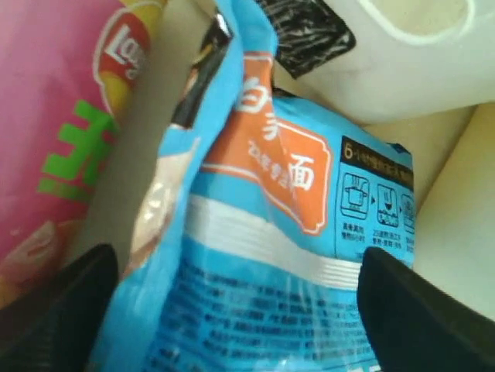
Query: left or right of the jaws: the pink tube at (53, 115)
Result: left
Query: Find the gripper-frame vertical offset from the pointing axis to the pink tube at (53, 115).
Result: up 4.7 cm
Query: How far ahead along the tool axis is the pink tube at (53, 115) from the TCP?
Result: 1.1 cm
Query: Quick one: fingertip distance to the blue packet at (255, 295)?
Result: 2.6 cm
